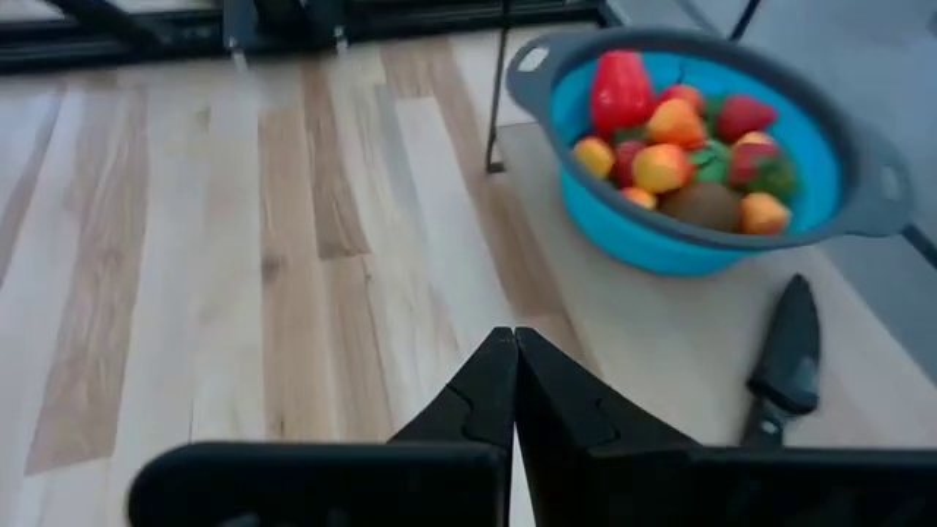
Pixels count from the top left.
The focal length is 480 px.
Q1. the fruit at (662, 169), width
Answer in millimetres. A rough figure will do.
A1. I'd estimate 34 millimeters.

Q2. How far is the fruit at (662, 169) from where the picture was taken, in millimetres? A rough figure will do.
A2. The fruit at (662, 169) sits about 283 millimeters away.

